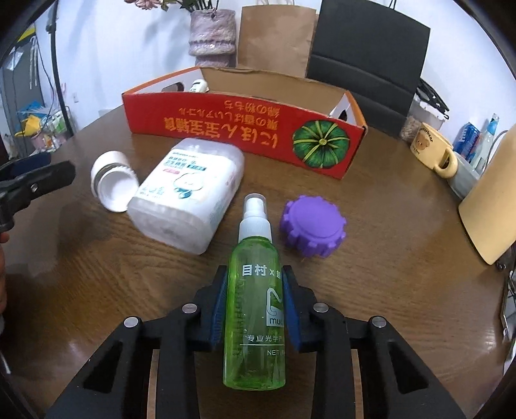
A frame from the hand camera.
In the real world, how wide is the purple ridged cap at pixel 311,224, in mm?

around 51 mm

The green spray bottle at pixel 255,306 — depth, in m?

around 0.091 m

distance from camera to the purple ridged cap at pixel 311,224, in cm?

around 14.2 cm

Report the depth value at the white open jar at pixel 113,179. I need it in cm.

around 13.6 cm

